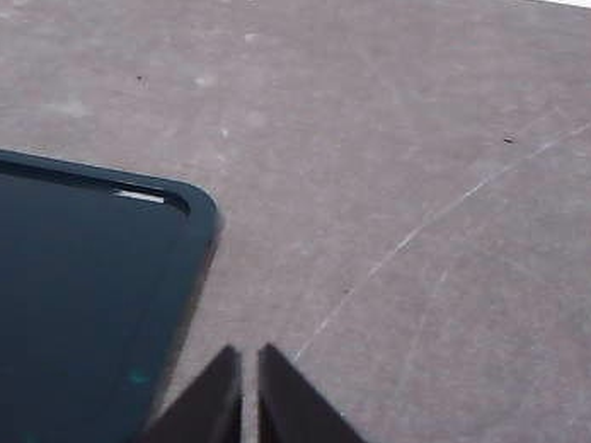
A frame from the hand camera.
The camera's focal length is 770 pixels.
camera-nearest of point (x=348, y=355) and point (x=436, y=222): Point (x=348, y=355).
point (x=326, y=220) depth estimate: 36.9 cm.
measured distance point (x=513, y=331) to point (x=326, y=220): 9.8 cm.
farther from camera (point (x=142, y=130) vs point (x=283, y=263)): Point (x=142, y=130).
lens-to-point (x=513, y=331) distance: 32.4 cm.
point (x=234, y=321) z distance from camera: 30.3 cm.
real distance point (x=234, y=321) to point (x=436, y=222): 12.8 cm.
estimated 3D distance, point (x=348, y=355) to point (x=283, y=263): 5.7 cm.
